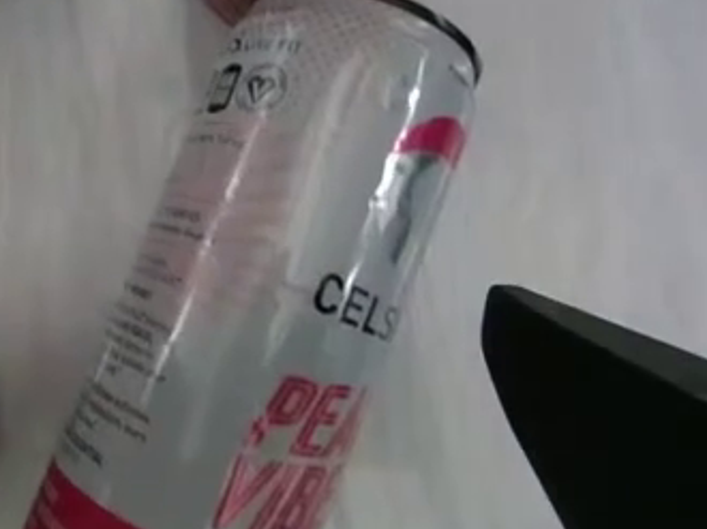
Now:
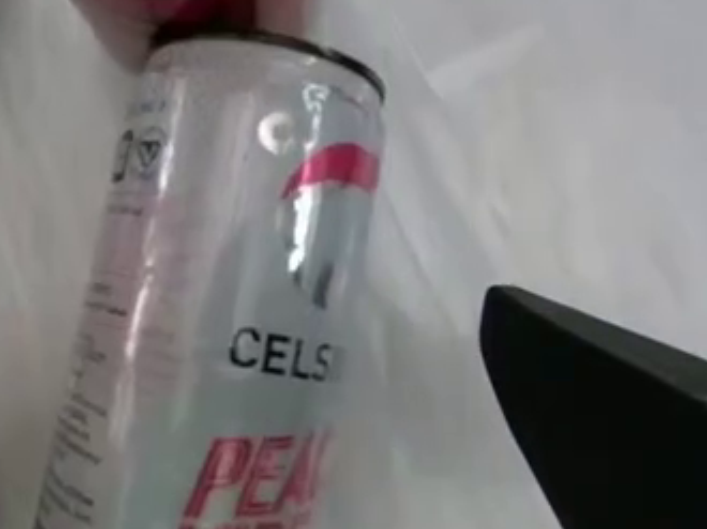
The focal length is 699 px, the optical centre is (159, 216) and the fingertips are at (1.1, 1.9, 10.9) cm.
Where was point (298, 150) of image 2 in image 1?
[403, 114]
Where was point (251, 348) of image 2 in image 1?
[334, 295]
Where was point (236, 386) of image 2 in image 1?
[315, 330]
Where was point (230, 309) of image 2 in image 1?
[318, 254]
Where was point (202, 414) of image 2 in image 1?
[279, 351]
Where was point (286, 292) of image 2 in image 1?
[372, 248]
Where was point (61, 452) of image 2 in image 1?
[112, 368]
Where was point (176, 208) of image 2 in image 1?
[275, 148]
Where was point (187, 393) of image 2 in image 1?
[262, 328]
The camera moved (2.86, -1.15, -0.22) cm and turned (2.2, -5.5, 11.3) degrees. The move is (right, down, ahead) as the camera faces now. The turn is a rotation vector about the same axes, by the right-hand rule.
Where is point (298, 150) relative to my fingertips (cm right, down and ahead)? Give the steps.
Same point in image 1: (403, 114)
Lens distortion: small
Corrected for the turn = (403, 114) rotated by (-2.2, 5.5, -11.3) degrees = (456, 84)
Disparity in x = 456 − 298 = 158 px
Pixels from centre = 456 − 159 = 297 px
Depth = (focal length × move right − pixels from centre × move ahead) ÷ disparity = (699 × 2.86 − 297 × (-0.22)) ÷ 158 = (1999.14 − (-65.34)) ÷ 158 = 2064.48 ÷ 158 = 13.1 cm
Right of the camera = (x − centre x) × depth ÷ focal length = (298 − 159) × 13.1 ÷ 699 = 2.6 cm
Down from the camera = (y − centre y) × depth ÷ focal length = (150 − 216) × 13.1 ÷ 699 = -1.2 cm
From the fingertips = (right, down, depth) − fingertips = (2.6, -1.2, 13.1) − (1.1, 1.9, 10.9) = (1.5, -3.1, 2.2) cm
Between the fingers? no
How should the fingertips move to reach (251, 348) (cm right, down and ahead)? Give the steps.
Same point in image 1: (334, 295)
Lens distortion: small
Corrected for the turn = (334, 295) rotated by (-2.2, 5.5, -11.3) degrees = (423, 281)
Disparity in x = 423 − 251 = 172 px
Pixels from centre = 423 − 159 = 264 px
Depth = (focal length × move right − pixels from centre × move ahead) ÷ disparity = (699 × 2.86 − 264 × (-0.22)) ÷ 172 = (1999.14 − (-58.08)) ÷ 172 = 2057.22 ÷ 172 = 12.0 cm
Right of the camera = (x − centre x) × depth ÷ focal length = (251 − 159) × 12.0 ÷ 699 = 1.6 cm
Down from the camera = (y − centre y) × depth ÷ focal length = (348 − 216) × 12.0 ÷ 699 = 2.3 cm
From the fingertips = (right, down, depth) − fingertips = (1.6, 2.3, 12.0) − (1.1, 1.9, 10.9) = (0.5, 0.4, 1.1) cm
Between the fingers? maybe
